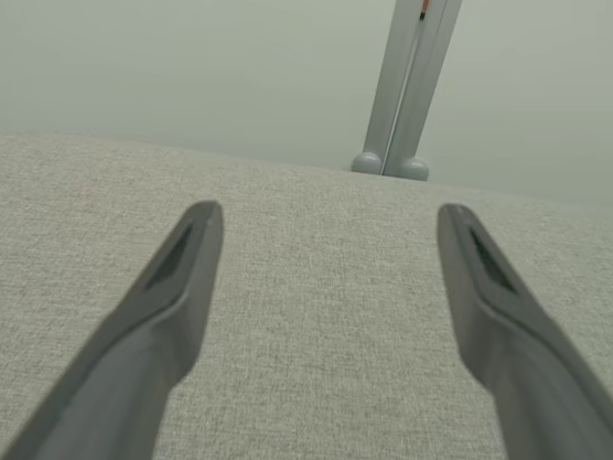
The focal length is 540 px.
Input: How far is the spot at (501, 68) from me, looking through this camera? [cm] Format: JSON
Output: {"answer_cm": 64.9}
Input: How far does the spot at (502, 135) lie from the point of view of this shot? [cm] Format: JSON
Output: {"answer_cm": 70.0}
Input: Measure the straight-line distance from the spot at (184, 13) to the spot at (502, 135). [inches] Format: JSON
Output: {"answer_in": 17.0}
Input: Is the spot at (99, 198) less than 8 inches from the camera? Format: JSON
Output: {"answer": false}
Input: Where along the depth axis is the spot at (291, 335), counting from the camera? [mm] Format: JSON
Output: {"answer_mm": 252}
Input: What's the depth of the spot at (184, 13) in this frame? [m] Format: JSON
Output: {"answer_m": 0.617}
